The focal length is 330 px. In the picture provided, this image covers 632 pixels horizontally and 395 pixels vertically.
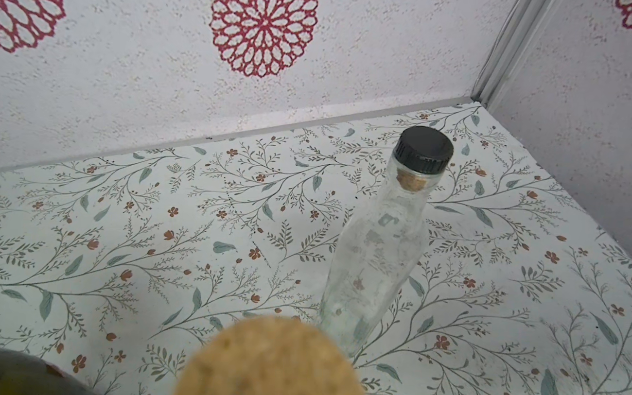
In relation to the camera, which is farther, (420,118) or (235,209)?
(420,118)

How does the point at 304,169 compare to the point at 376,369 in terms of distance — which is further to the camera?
the point at 304,169

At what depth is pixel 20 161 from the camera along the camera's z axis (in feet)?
1.644

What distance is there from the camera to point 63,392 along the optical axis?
0.210 m

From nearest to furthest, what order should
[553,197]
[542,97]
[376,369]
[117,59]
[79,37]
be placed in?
[376,369] < [79,37] < [117,59] < [553,197] < [542,97]

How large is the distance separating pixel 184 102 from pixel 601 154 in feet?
2.187

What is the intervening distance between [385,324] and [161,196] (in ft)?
1.185

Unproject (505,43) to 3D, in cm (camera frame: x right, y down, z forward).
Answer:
(34.2, -26.6, 66.1)

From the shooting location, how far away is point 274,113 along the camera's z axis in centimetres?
62.7

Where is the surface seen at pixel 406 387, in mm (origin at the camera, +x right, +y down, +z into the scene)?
(93, 193, 370)

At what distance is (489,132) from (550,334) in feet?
1.144

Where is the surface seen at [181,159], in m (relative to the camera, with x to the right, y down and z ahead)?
(-0.232, -0.061, 0.529)

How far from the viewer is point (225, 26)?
0.486 m

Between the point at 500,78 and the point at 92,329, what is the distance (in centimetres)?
79.2

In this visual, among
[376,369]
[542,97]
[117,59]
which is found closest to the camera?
[376,369]

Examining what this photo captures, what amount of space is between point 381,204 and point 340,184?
0.304 m

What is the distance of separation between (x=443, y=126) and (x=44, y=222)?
2.255ft

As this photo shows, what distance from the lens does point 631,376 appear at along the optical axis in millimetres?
415

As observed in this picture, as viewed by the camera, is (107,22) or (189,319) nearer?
(189,319)

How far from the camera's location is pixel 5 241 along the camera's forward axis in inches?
15.74

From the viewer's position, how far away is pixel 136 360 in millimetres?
342

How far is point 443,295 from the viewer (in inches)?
17.42

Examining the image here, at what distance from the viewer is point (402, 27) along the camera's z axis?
600 millimetres
